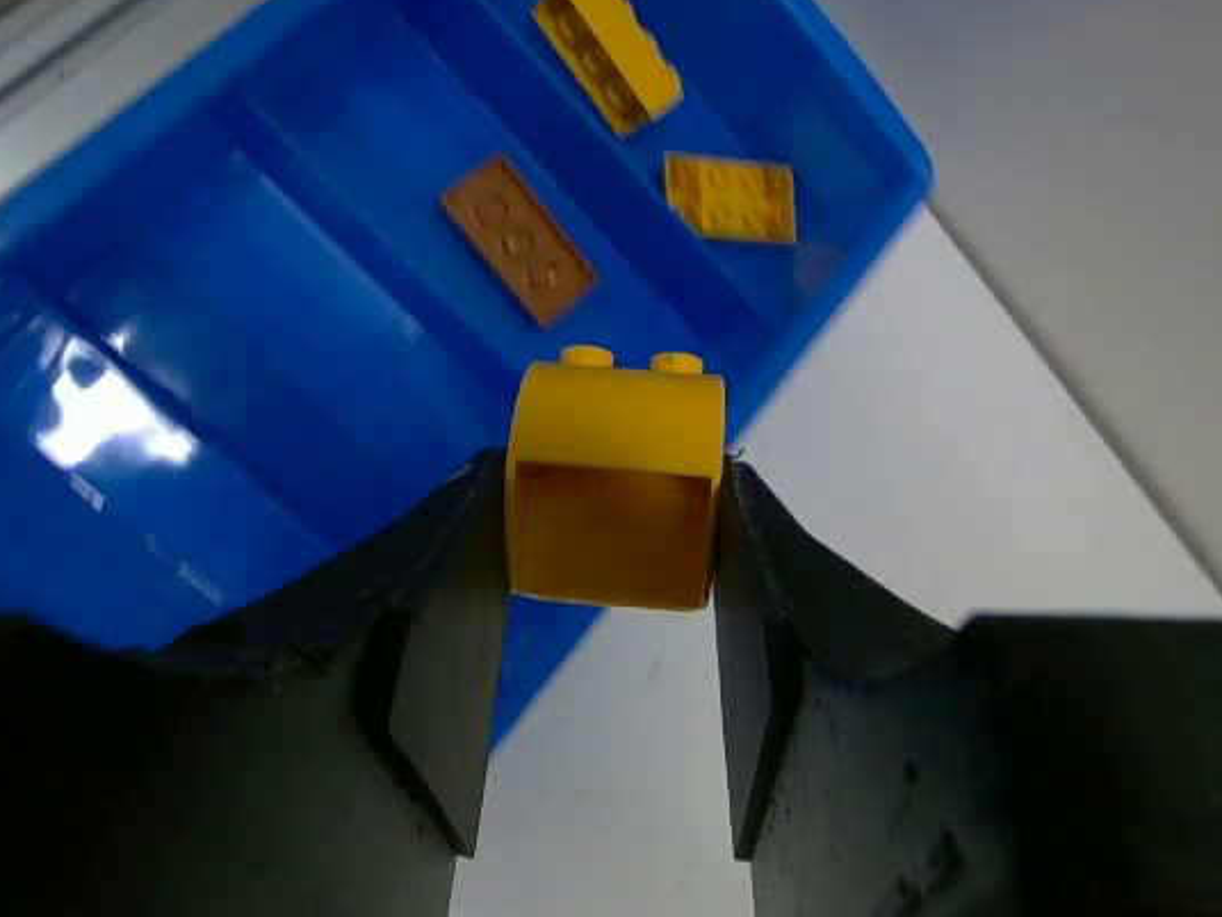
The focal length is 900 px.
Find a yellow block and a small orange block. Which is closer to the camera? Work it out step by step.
Yellow block: pixel (614, 459), depth: about 13.2 cm
Small orange block: pixel (730, 199), depth: about 38.6 cm
Compare the depths: 13.2 < 38.6
Closer to the camera: yellow block
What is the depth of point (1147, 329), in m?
0.428
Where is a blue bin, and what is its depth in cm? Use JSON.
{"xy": [208, 352], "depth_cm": 31.1}
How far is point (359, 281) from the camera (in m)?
0.335
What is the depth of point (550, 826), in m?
0.356
